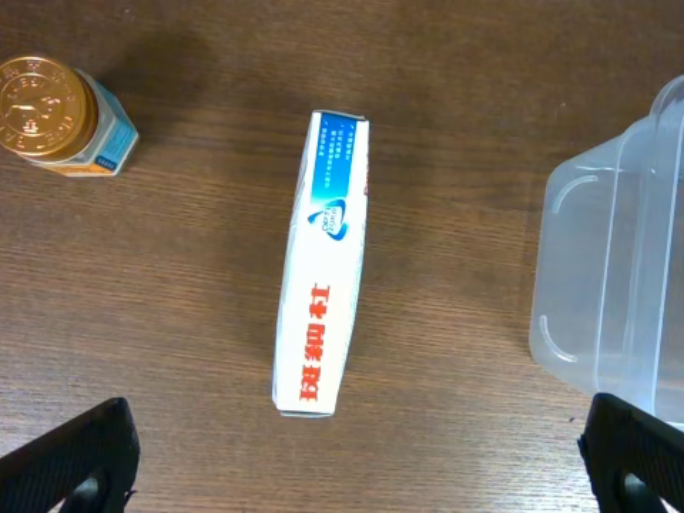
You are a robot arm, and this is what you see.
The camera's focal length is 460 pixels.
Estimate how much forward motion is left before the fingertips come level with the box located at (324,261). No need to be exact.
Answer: 96 mm
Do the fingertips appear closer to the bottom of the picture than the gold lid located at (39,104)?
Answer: Yep
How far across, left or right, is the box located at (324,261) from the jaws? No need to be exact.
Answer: Left: 16 mm
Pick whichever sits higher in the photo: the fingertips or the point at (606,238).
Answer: The point at (606,238)
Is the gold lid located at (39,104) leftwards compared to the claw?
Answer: Yep
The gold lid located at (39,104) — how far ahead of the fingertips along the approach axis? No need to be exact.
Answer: 109 mm
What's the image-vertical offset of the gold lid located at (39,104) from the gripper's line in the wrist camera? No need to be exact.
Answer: Up: 48 mm
